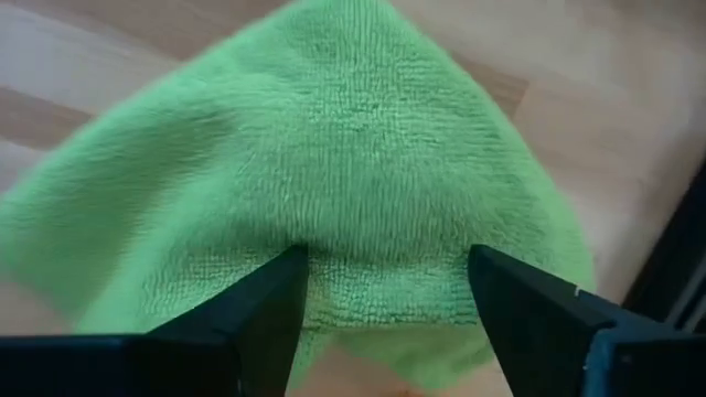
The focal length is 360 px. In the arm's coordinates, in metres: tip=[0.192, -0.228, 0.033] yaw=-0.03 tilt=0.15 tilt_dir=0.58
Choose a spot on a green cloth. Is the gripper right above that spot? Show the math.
Green cloth: pixel (322, 139)
Where the gripper would land: (391, 255)
Offset right in the image ≈ -0.021 m
Offset up in the image ≈ 0.035 m
Image right, in the arm's axes = (cos(yaw), sin(yaw)) = (cos(-0.03), sin(-0.03)) = (1.000, -0.030)
Image up, in the arm's axes = (-sin(yaw), cos(yaw)) = (0.030, 1.000)
Move = offset right * image right + offset up * image up = -0.021 * (1.000, -0.030) + 0.035 * (0.030, 1.000) = (-0.020, 0.036) m
Target = tip + move = (0.192, -0.228) + (-0.020, 0.036) = (0.172, -0.192) m
Length of the move = sqrt((-0.020)^2 + 0.036^2) = 0.041 m
Lined up (within 0.02 m)? 0.041 >= 0.02, so no
